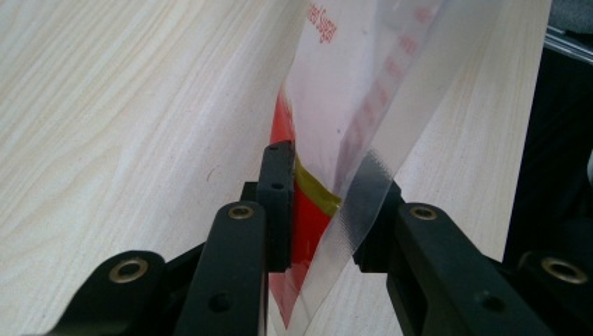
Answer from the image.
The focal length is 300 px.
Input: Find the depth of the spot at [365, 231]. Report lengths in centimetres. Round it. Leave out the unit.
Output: 8
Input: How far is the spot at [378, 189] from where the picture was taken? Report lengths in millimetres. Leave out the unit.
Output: 79
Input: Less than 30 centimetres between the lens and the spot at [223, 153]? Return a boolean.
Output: True
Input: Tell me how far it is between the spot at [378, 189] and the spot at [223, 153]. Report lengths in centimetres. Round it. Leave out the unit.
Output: 13
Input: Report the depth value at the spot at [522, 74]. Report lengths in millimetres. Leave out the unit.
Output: 228
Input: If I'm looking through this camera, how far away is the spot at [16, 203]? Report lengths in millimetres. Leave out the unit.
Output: 167
